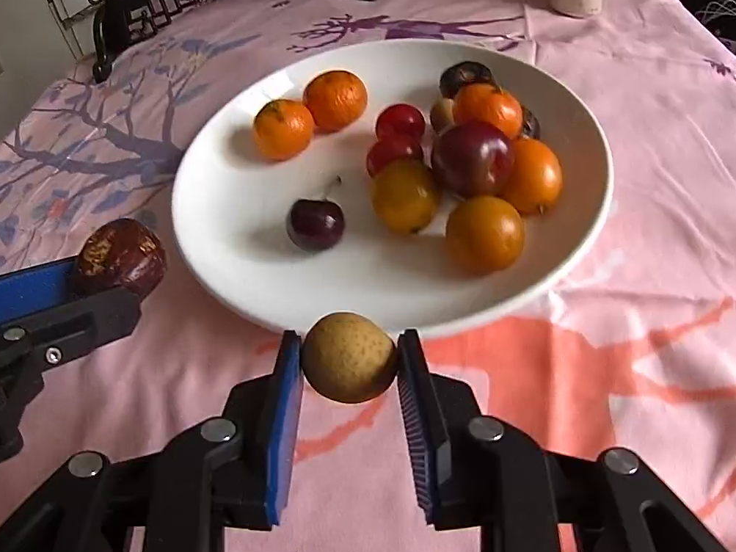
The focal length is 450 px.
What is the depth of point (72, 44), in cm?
125.0
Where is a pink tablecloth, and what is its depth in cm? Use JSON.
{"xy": [690, 207], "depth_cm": 21.3}
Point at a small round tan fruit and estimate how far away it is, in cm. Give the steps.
Pixel: (349, 355)
Endpoints: (349, 313), (349, 404)
Span in the image = 404 - 313 = 91 px
True span ≈ 2.4 cm
Depth = focal length × true span / span in the image = 450 × 2.4 / 91 = 11.9 cm
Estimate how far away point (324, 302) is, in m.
0.22
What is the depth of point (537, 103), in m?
0.27
